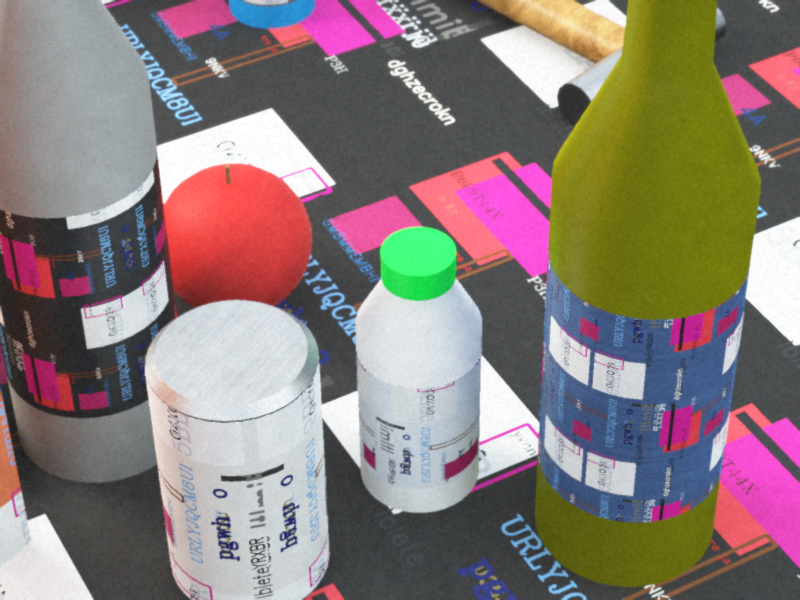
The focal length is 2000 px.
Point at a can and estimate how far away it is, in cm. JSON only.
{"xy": [240, 451], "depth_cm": 74.7}
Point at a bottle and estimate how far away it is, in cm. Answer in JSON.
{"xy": [419, 377], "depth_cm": 80.5}
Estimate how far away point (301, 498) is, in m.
0.781
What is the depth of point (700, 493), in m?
0.804
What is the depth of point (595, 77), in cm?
104.9
